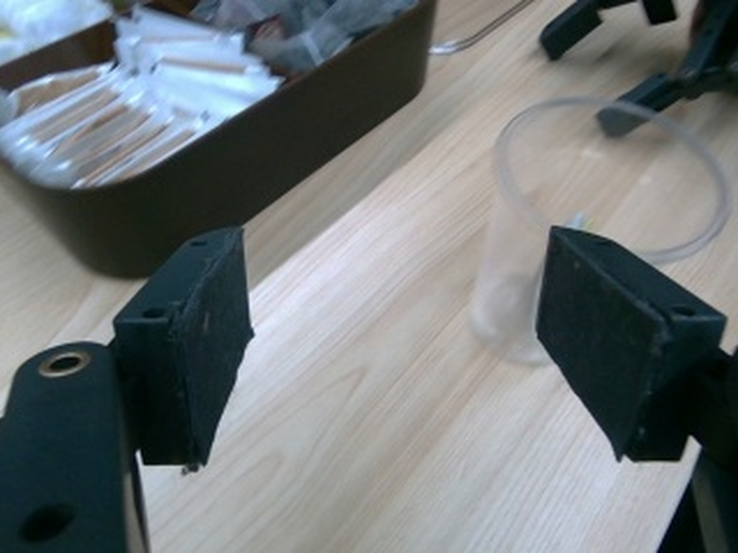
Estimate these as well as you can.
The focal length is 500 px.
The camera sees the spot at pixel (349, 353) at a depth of 8.5 in.
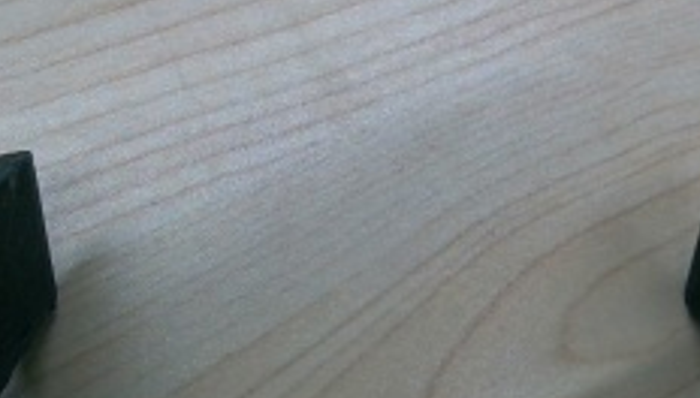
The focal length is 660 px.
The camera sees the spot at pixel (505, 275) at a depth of 3.8 in.
